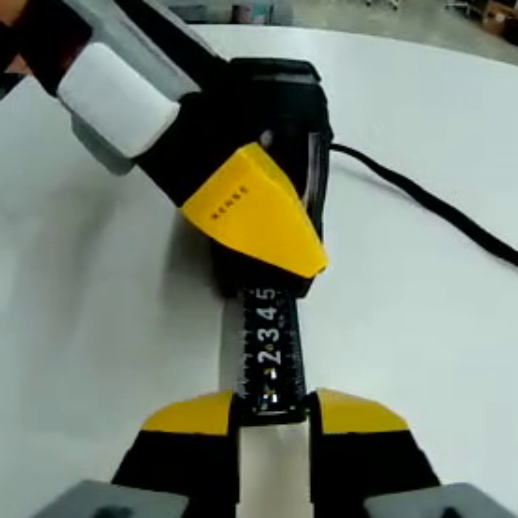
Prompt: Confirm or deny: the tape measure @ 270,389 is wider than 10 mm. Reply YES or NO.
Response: YES.

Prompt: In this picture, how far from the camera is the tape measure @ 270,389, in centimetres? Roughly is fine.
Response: The camera is 12 cm from the tape measure @ 270,389.

